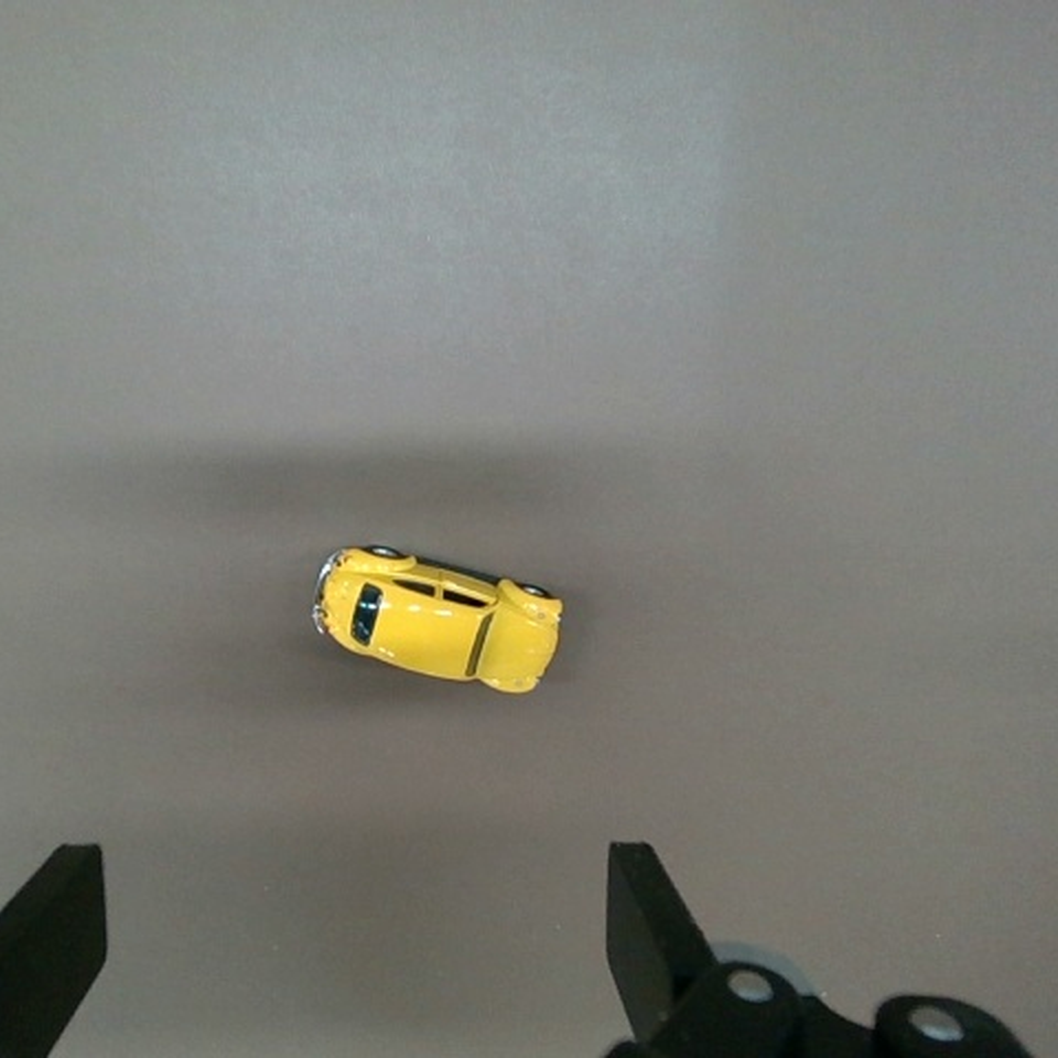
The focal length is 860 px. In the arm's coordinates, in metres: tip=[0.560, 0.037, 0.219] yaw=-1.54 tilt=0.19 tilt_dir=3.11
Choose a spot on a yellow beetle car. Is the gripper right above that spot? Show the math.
Yellow beetle car: at (422, 616)
Going straight down, the gripper lands at: (393, 536)
Offset right in the picture ≈ 0.012 m
Offset up in the picture ≈ -0.024 m
Picture right, in the arm's axes = (cos(yaw), sin(yaw)) = (cos(-1.54), sin(-1.54)) = (0.031, -1.000)
Picture up, in the arm's axes = (-sin(yaw), cos(yaw)) = (1.000, 0.031)
Move = offset right × picture right + offset up × picture up = 0.012 × (0.031, -1.000) + (-0.024) × (1.000, 0.031) = (-0.024, -0.013) m
Goal = tip + move = (0.560, 0.037) + (-0.024, -0.013) = (0.536, 0.024) m
Distance to move = √((-0.024)² + (-0.013)²) = 0.027 m
Lined up (within 0.02 m)? 0.027 ≥ 0.02, so no
